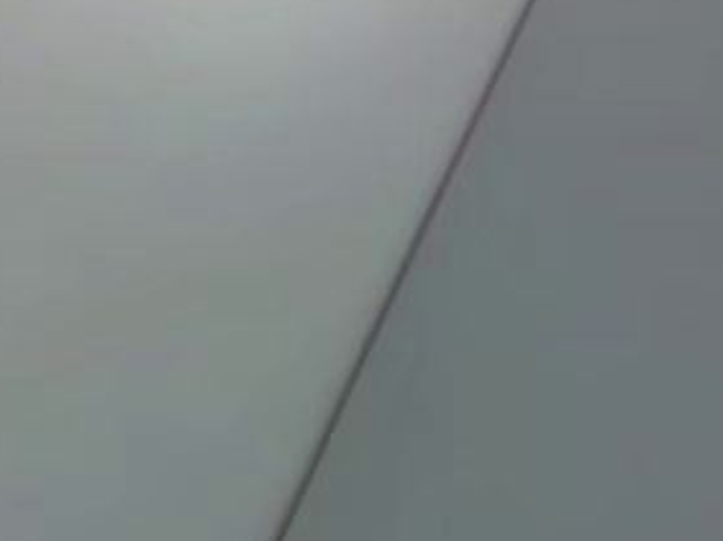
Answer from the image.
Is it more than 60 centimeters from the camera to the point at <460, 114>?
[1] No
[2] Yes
[2] Yes
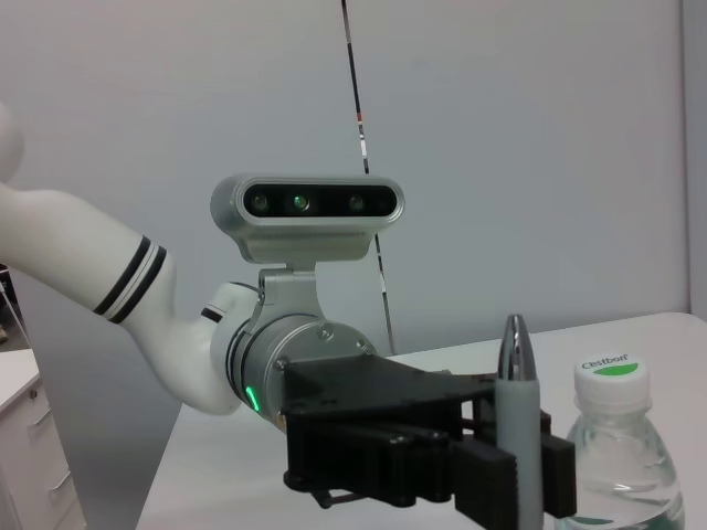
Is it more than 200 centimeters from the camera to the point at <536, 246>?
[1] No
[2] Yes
[1] No
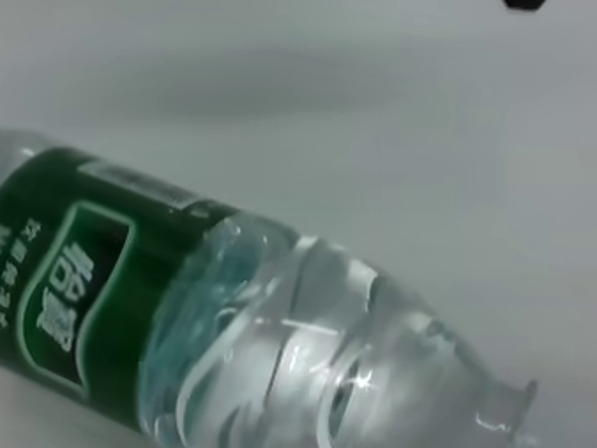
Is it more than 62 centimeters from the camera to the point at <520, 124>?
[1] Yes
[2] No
[2] No
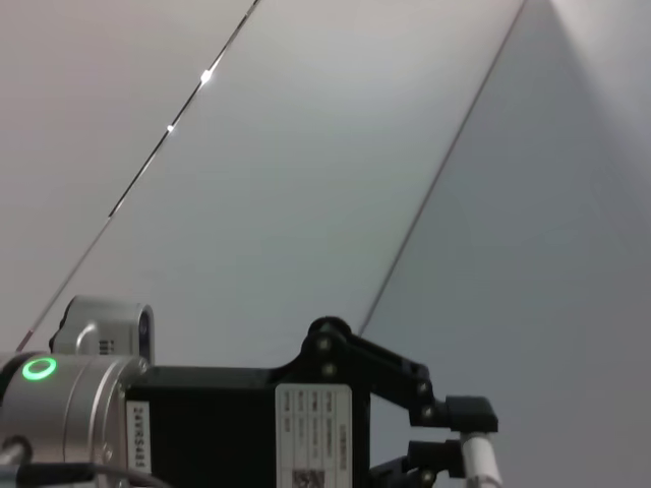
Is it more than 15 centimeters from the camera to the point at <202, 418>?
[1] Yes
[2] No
[1] Yes
